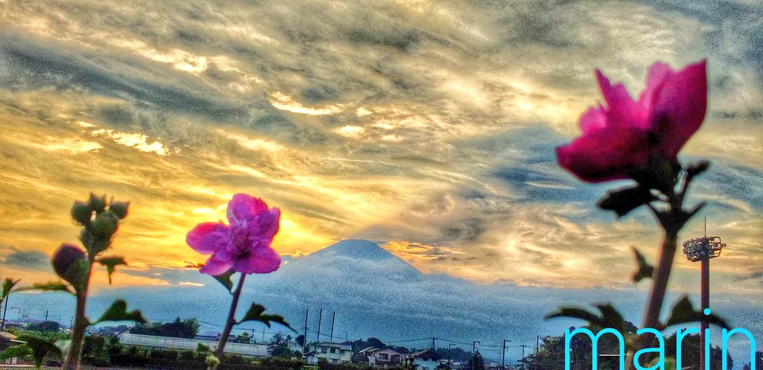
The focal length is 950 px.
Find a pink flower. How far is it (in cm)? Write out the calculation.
Location: (637, 124)
Edge pixels: (567, 168), (705, 80)
Apparent size = √((705 - 567)² + (168 - 80)²) = 164 px
True size ≈ 8.5 cm
Depth = focal length × true size / apparent size = 950 × 8.5 / 164 = 49.2 cm
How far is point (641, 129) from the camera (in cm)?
49.3
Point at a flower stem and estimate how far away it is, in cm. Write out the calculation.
Location: (661, 280)
Edge pixels: (649, 327), (672, 230)
Apparent size = √((672 - 649)² + (327 - 230)²) = 100 px
True size ≈ 5.1 cm
Depth = focal length × true size / apparent size = 950 × 5.1 / 100 = 48.5 cm
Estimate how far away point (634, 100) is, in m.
0.50
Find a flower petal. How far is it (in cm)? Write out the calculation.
Location: (679, 108)
Edge pixels: (664, 155), (697, 62)
Apparent size = √((697 - 664)² + (155 - 62)²) = 99 px
True size ≈ 5.0 cm
Depth = focal length × true size / apparent size = 950 × 5.0 / 99 = 48.0 cm
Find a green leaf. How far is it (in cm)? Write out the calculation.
Location: (691, 315)
Edge pixels: (670, 311), (730, 327)
Apparent size = √((730 - 670)² + (327 - 311)²) = 62 px
True size ≈ 3.5 cm
Depth = focal length × true size / apparent size = 950 × 3.5 / 62 = 53.6 cm
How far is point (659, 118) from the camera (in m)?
0.49
